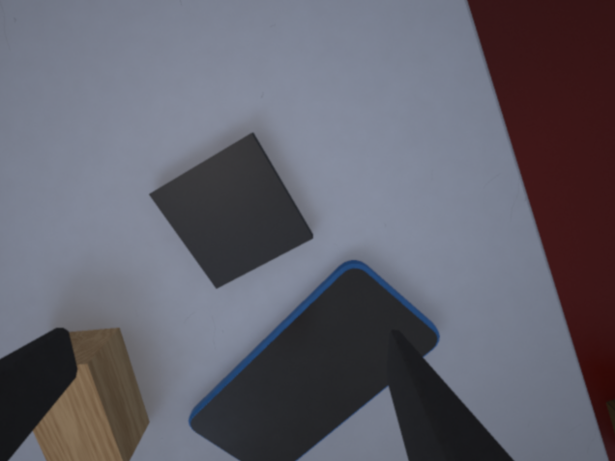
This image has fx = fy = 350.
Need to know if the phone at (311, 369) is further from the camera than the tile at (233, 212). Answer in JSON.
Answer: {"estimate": true}
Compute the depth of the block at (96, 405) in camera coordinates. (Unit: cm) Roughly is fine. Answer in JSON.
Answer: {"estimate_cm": 19}
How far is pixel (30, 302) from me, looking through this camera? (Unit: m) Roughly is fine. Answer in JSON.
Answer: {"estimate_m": 0.21}
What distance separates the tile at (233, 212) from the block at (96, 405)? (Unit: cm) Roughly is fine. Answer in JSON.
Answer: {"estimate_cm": 13}
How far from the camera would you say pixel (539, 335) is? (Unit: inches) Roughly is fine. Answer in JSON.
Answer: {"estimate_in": 8}
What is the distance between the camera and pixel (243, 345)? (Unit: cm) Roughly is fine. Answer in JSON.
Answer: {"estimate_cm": 22}
